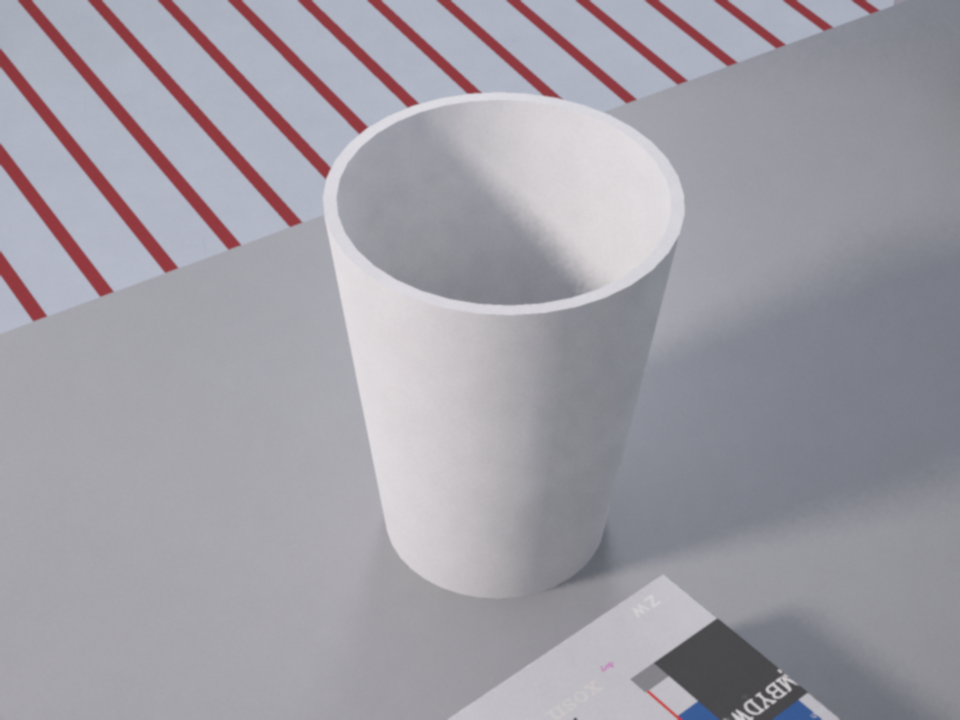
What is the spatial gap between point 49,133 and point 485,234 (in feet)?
4.456

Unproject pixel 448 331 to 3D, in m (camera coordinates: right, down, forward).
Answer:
(-0.007, -0.006, 0.431)

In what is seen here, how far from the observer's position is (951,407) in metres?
0.556

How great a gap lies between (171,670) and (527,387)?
0.116m

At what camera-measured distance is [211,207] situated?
1.720m

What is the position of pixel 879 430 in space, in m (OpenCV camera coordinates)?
(0.108, 0.019, 0.549)

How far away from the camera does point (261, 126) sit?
180.7 cm

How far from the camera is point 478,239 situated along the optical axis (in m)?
0.503

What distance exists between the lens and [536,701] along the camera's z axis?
443 millimetres

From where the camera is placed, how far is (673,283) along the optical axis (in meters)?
0.593

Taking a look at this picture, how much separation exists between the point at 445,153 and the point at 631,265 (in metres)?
0.052

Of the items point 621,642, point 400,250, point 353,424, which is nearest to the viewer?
point 621,642

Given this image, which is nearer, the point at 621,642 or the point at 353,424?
the point at 621,642

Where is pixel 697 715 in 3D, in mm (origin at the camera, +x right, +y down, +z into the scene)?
(47, 77, 441)

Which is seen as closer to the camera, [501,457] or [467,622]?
[501,457]

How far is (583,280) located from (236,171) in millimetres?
1286

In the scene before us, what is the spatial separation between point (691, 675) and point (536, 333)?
85 millimetres

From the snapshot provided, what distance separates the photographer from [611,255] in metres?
0.491

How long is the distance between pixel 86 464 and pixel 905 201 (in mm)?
262

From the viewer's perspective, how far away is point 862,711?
47.8 cm

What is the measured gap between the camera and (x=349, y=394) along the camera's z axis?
556 millimetres

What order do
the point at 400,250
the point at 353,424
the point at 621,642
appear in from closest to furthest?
the point at 621,642
the point at 400,250
the point at 353,424
